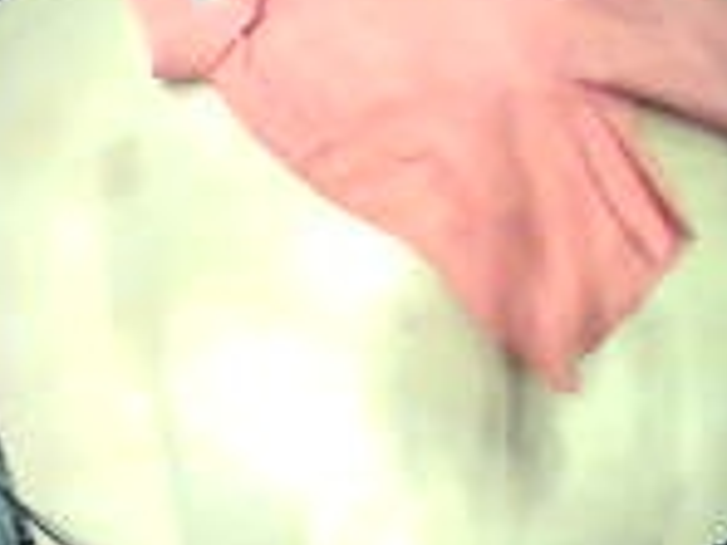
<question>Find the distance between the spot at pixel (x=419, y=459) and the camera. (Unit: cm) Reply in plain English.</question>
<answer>The spot at pixel (x=419, y=459) sits 19.7 centimeters from the camera.</answer>
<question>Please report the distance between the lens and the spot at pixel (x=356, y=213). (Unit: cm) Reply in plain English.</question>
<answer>The range from the camera to the spot at pixel (x=356, y=213) is 21.7 centimeters.</answer>
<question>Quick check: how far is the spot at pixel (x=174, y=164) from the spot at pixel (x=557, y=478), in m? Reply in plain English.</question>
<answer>The vector from the spot at pixel (x=174, y=164) to the spot at pixel (x=557, y=478) has a length of 0.314 meters.</answer>
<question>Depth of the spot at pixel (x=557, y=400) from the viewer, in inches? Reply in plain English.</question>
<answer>Relative to the camera, the spot at pixel (x=557, y=400) sits at a depth of 7.8 inches.</answer>
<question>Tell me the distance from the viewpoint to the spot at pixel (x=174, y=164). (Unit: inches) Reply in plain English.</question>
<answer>Looking through the camera, the spot at pixel (x=174, y=164) is about 9.3 inches away.</answer>
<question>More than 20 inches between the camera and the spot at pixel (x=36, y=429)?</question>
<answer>No</answer>
